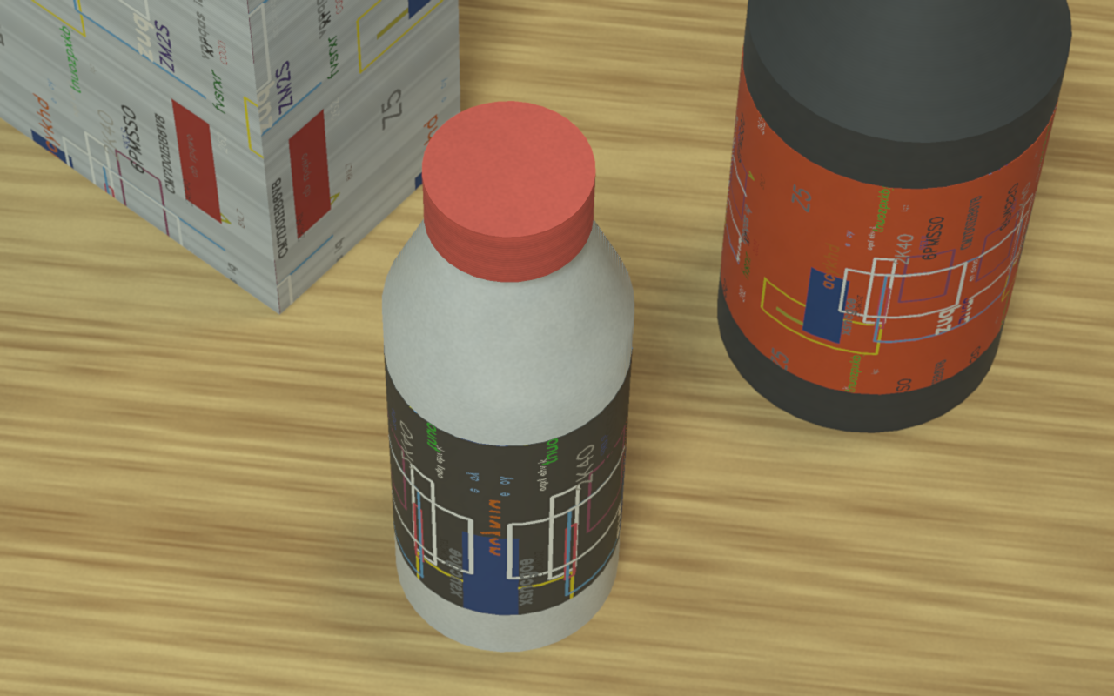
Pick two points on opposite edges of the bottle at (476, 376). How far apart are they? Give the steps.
True span ~ 4.5 cm
Opposite edges: (385, 376), (630, 376)
Apparent span = 630 - 385 = 245 px
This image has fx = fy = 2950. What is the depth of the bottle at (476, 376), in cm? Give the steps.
Distance = focal length * true span / apparent span = 2950 * 4.5 / 245 = 54.2 cm
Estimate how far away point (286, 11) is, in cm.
57.7
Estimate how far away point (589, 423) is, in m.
0.541
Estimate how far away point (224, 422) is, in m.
0.631
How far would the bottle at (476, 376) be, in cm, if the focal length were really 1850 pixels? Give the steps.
Distance = focal length * true span / apparent span = 1850 * 4.5 / 245 = 34.0 cm
